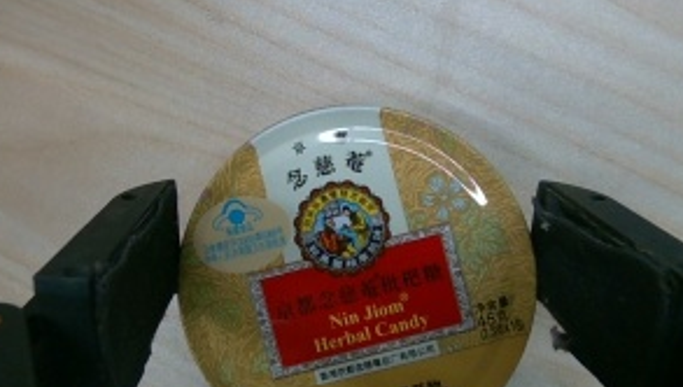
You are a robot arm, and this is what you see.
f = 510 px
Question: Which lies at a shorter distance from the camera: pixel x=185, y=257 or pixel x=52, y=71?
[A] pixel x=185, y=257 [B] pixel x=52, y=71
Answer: A

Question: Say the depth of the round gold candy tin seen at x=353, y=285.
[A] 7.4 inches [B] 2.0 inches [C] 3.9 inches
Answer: C

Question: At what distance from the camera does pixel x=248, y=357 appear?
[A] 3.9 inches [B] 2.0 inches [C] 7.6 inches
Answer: A

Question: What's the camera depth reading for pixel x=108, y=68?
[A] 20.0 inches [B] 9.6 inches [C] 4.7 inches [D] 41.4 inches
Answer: C

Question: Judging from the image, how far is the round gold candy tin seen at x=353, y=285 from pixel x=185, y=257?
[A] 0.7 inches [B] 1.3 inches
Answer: B

